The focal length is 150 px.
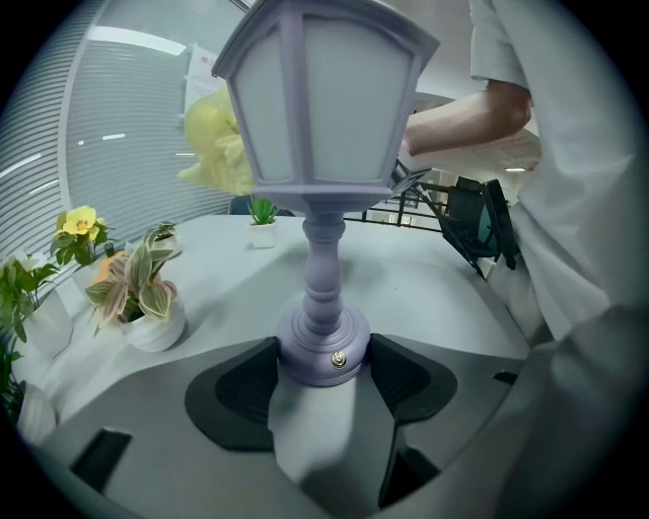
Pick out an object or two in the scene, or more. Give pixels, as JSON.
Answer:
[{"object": "cloth", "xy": [215, 141]}]

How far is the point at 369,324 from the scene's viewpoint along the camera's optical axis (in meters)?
0.13

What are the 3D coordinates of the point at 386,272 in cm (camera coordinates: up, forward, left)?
(-1.6, 21.4, -8.9)

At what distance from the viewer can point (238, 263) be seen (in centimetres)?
22.9

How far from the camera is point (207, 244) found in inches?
11.84

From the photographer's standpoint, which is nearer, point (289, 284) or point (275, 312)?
point (275, 312)

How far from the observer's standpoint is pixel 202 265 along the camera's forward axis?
219 millimetres

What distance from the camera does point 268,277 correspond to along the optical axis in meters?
0.20

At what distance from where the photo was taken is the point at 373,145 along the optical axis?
0.125 ft

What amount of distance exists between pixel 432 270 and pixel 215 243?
0.44 meters

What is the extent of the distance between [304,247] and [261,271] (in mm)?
101

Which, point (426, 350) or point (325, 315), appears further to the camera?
point (325, 315)

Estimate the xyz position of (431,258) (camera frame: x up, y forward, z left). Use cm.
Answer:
(0.4, 25.6, -19.9)

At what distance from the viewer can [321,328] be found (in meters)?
0.09

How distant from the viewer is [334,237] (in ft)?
0.21

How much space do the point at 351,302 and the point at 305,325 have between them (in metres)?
0.08

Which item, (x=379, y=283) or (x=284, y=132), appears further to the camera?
(x=379, y=283)

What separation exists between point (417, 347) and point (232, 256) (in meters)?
0.28
